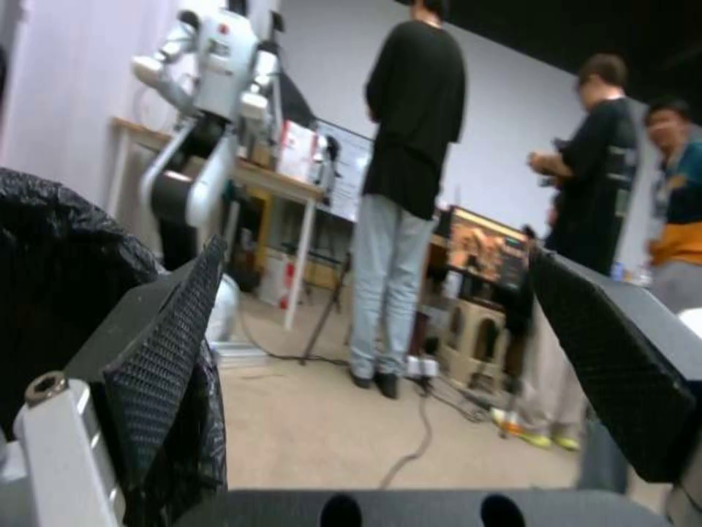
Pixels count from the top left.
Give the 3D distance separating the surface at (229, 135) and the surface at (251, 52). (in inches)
Somewhere around 12 in.
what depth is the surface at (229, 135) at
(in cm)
The camera is 153 cm from the surface at (229, 135).
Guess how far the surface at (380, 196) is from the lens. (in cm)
I'd estimate 160 cm.
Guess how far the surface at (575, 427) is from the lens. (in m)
I'd estimate 1.73 m.
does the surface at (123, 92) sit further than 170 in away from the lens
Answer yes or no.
no
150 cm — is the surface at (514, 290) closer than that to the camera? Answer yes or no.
no
